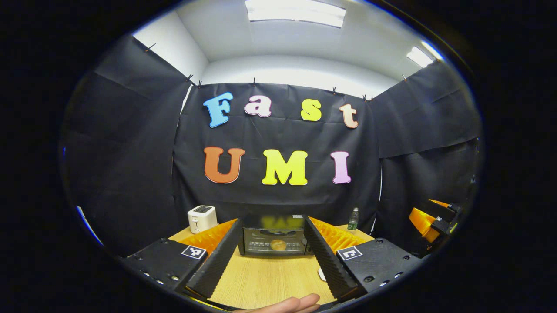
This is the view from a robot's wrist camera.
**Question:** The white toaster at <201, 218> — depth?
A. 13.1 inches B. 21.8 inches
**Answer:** B. 21.8 inches

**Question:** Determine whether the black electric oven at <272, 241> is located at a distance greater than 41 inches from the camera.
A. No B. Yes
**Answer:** A. No

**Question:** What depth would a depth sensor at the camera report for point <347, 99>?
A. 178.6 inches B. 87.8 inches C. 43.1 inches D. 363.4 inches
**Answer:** C. 43.1 inches

